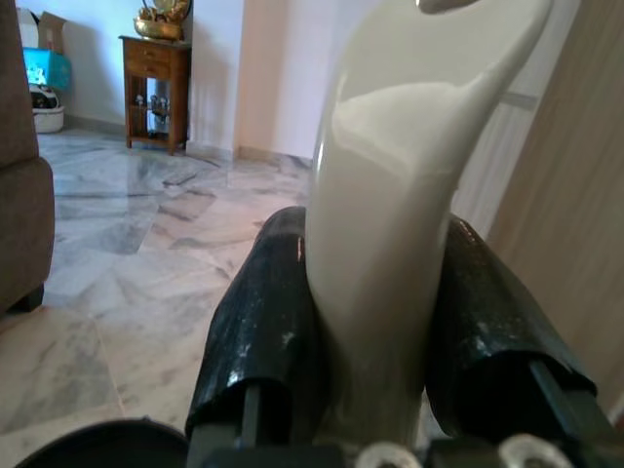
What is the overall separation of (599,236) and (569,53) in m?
0.373

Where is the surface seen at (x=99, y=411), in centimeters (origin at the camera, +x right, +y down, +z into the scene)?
(-47.7, 40.9, 87.9)

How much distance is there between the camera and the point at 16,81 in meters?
0.860

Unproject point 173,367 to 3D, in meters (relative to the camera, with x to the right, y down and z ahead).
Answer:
(-0.368, 0.362, 1.032)

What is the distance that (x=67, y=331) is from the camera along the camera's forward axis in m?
1.081

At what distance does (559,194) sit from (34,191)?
1.177 meters

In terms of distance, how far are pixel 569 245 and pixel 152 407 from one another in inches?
39.10

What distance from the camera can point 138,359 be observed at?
1036 mm

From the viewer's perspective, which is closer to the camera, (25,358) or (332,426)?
(332,426)

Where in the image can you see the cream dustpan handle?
(395, 223)

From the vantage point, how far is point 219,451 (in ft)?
0.305

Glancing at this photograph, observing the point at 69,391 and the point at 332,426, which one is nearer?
the point at 332,426

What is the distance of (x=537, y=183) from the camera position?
801 millimetres

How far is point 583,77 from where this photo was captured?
0.738m

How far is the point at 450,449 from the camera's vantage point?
85 mm

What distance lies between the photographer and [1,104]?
829 mm

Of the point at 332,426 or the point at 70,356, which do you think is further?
the point at 70,356

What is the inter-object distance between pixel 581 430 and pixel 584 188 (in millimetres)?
880
